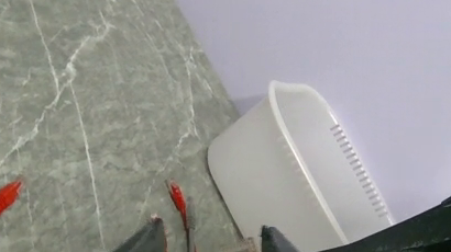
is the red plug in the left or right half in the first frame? left
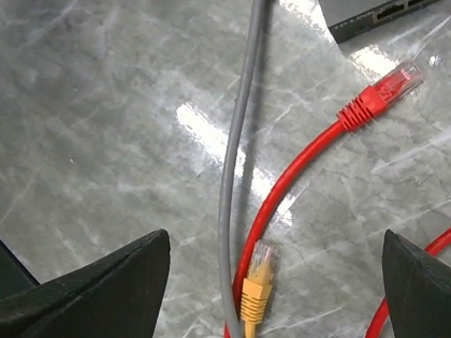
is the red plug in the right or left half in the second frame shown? right
